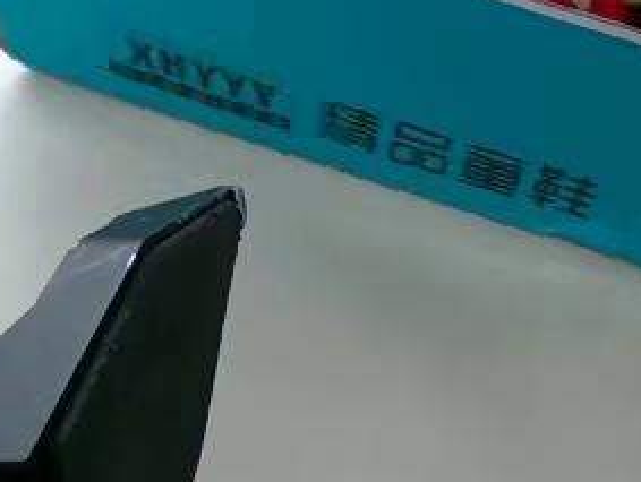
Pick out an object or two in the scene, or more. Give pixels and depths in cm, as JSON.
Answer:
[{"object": "blue shoebox", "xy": [429, 118], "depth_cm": 21.3}]

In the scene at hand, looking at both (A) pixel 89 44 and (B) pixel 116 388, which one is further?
(A) pixel 89 44

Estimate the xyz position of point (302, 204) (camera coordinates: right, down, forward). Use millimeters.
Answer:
(-4, -10, 246)

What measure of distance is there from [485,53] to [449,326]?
7.5 cm

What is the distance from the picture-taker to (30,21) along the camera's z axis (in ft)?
0.794

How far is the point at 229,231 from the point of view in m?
0.103

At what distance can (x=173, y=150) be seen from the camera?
255 millimetres

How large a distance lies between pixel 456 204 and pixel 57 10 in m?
0.113

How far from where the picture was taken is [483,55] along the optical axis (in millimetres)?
187

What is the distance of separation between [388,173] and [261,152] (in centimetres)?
3.8

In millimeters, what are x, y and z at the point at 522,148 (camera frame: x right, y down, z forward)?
(49, -22, 210)

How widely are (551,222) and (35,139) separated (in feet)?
0.466

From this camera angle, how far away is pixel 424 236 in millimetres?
241

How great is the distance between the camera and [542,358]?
0.223 meters

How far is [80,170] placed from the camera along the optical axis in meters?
0.252

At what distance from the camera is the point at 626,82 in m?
0.179
